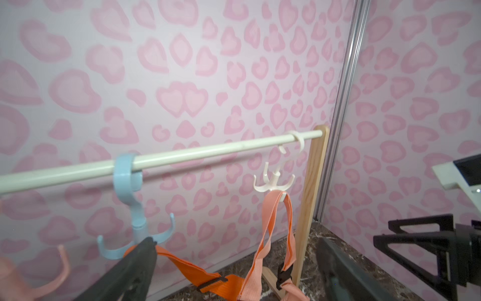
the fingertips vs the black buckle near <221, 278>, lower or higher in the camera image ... higher
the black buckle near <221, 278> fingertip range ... 22 cm
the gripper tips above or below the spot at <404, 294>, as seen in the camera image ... above
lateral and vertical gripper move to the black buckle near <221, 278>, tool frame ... left by 2 cm, then down by 20 cm
